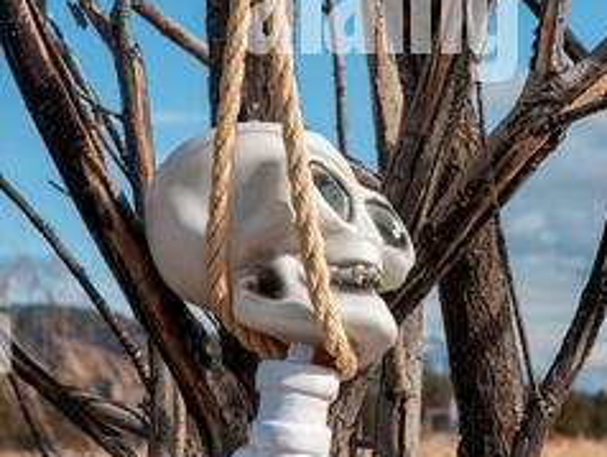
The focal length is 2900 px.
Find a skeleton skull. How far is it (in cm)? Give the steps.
Pixel: (276, 238)
Opposite edges: (154, 182), (396, 287)
Apparent size = sqrt((396 - 154)**2 + (287 - 182)**2) = 264 px
True size ~ 18.9 cm
Depth = focal length * true size / apparent size = 2900 * 18.9 / 264 = 207.6 cm
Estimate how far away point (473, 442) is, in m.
2.719
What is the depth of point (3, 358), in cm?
254.4
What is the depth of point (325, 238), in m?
2.077
